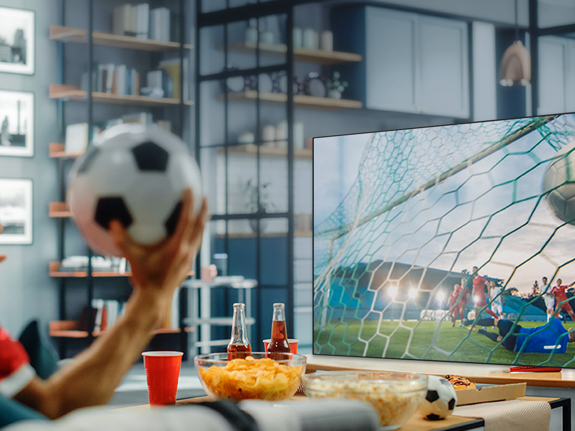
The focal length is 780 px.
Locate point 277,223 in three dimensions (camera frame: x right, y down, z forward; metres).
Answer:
(-0.08, 0.06, 6.36)

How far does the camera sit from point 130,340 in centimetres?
91

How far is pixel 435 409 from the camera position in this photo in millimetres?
1646

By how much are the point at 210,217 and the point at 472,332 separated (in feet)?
13.1

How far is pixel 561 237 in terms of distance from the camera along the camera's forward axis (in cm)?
247

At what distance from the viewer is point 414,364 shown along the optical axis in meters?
2.67

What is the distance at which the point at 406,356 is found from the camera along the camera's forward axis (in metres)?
2.77

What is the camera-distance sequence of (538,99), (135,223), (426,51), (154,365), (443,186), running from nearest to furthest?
(135,223) < (154,365) < (443,186) < (538,99) < (426,51)

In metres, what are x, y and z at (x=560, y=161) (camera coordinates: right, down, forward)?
(0.86, -0.17, 2.49)

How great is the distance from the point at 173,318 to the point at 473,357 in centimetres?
420

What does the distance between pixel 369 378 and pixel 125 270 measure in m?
4.81

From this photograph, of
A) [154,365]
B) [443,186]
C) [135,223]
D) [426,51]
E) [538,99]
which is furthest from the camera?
[426,51]

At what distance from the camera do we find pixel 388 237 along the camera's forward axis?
9.25 feet

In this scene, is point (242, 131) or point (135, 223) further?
point (242, 131)

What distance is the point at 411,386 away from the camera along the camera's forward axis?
4.96 ft

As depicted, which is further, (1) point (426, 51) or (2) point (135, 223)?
(1) point (426, 51)

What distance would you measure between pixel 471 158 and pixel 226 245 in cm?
412

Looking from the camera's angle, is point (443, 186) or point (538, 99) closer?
point (443, 186)

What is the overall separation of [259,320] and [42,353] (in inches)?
193

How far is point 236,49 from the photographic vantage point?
663cm

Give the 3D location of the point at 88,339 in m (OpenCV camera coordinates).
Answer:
(-1.58, 0.98, 6.17)

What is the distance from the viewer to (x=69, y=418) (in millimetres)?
873

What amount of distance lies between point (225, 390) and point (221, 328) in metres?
4.92
